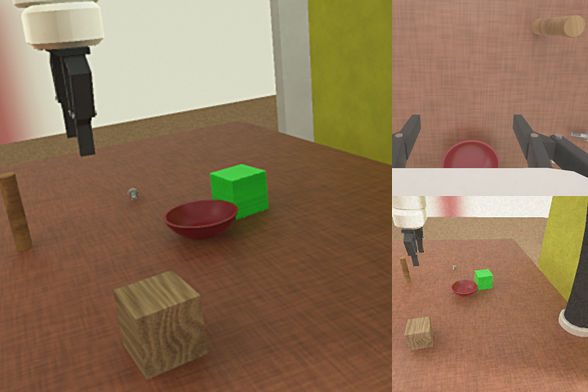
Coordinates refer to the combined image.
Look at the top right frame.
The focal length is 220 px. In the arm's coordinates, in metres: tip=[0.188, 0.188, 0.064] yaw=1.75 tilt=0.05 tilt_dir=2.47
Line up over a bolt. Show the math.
Bolt: at (583, 135)
Spot straight below the gripper: (463, 83)
Offset right in the image ~ 0.176 m
Offset up in the image ~ -0.079 m
Image right, in the arm's axes = (cos(yaw), sin(yaw)) = (cos(1.75), sin(1.75)) = (-0.178, 0.984)
Image up, in the arm's axes = (-sin(yaw), cos(yaw)) = (-0.984, -0.178)
Move = offset right * image right + offset up * image up = 0.176 * (-0.178, 0.984) + (-0.079) * (-0.984, -0.178) = (0.046, 0.187) m
New position = tip + move = (0.188, 0.188) + (0.046, 0.187) = (0.234, 0.375) m
Length of the move = sqrt(0.046**2 + 0.187**2) = 0.193 m
Already lined up (within 0.02 m)? 0.193 >= 0.02, so no
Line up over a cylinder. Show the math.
Cylinder: at (560, 26)
Spot straight below the gripper: (463, 83)
Offset right in the image ~ 0.088 m
Offset up in the image ~ 0.074 m
Image right, in the arm's axes = (cos(yaw), sin(yaw)) = (cos(1.75), sin(1.75)) = (-0.178, 0.984)
Image up, in the arm's axes = (-sin(yaw), cos(yaw)) = (-0.984, -0.178)
Move = offset right * image right + offset up * image up = 0.088 * (-0.178, 0.984) + 0.074 * (-0.984, -0.178) = (-0.088, 0.073) m
New position = tip + move = (0.188, 0.188) + (-0.088, 0.073) = (0.100, 0.261) m
Length of the move = sqrt((-0.088)**2 + 0.073**2) = 0.114 m
Already lined up (within 0.02 m)? 0.114 >= 0.02, so no
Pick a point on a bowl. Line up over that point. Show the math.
Bowl: at (471, 155)
Spot straight below the gripper: (463, 83)
Offset right in the image ~ 0.011 m
Offset up in the image ~ -0.111 m
Image right, in the arm's axes = (cos(yaw), sin(yaw)) = (cos(1.75), sin(1.75)) = (-0.178, 0.984)
Image up, in the arm's axes = (-sin(yaw), cos(yaw)) = (-0.984, -0.178)
Move = offset right * image right + offset up * image up = 0.011 * (-0.178, 0.984) + (-0.111) * (-0.984, -0.178) = (0.107, 0.031) m
New position = tip + move = (0.188, 0.188) + (0.107, 0.031) = (0.295, 0.219) m
Length of the move = sqrt(0.107**2 + 0.031**2) = 0.111 m
Already lined up (within 0.02 m)? 0.111 >= 0.02, so no
